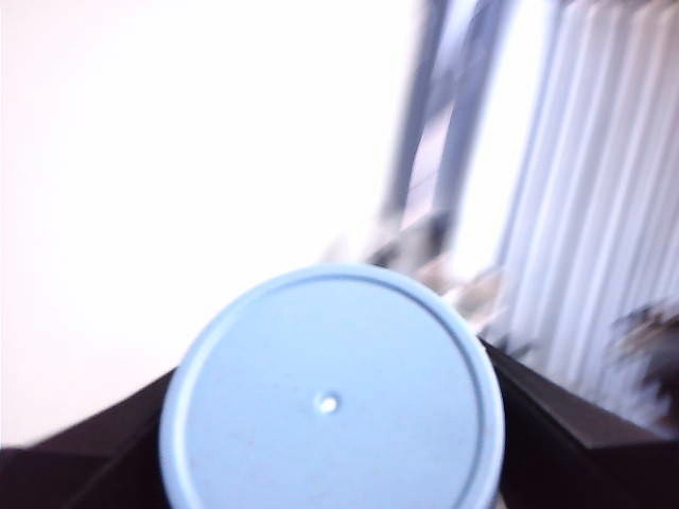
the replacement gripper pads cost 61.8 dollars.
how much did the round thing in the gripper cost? i can't tell its price from a photo.
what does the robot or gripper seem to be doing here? holding a round object
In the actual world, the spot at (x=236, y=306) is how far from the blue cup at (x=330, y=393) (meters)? 0.027 metres
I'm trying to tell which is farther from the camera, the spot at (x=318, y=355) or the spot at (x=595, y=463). the spot at (x=318, y=355)
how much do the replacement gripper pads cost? they cost 61.8 dollars.
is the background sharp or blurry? the background is blurry.
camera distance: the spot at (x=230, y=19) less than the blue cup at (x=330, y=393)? no
